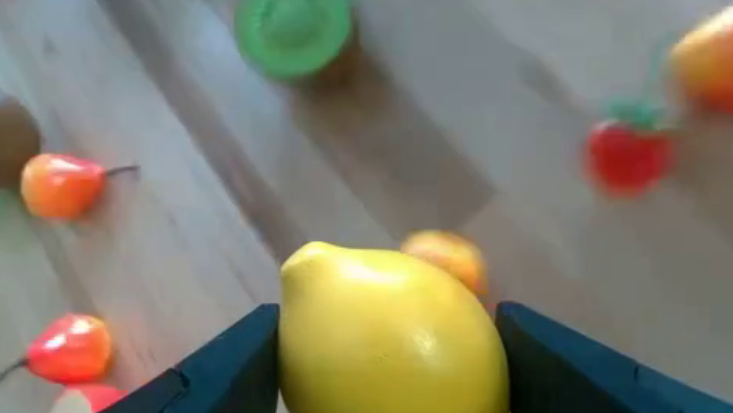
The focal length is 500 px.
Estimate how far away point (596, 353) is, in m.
0.08
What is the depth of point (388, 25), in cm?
21.2
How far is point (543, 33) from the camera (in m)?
0.19
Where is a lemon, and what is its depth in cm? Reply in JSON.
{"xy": [392, 348], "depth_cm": 8.3}
